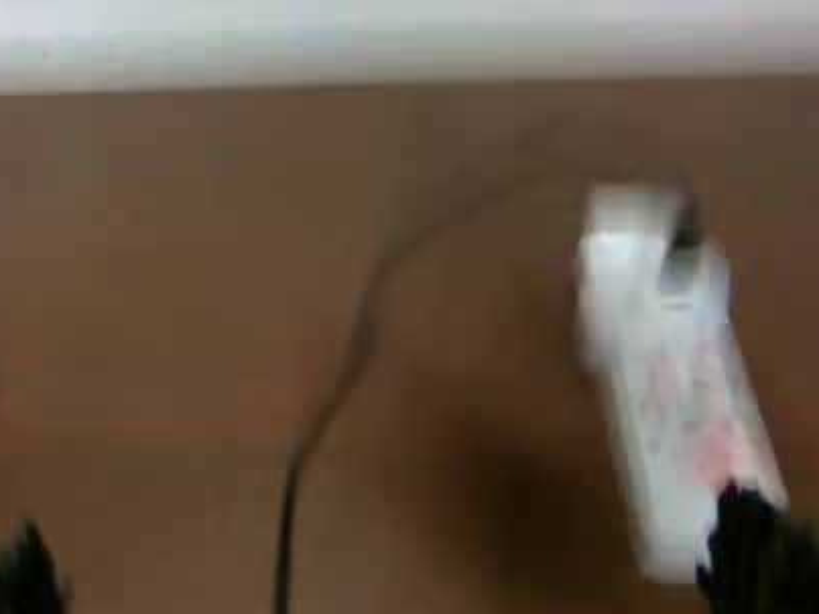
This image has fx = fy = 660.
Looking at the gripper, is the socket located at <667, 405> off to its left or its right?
Right
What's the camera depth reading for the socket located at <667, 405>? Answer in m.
0.332 m
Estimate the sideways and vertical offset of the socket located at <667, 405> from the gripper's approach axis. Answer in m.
Right 0.153 m and down 0.102 m
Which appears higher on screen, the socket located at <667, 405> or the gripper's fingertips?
The socket located at <667, 405>
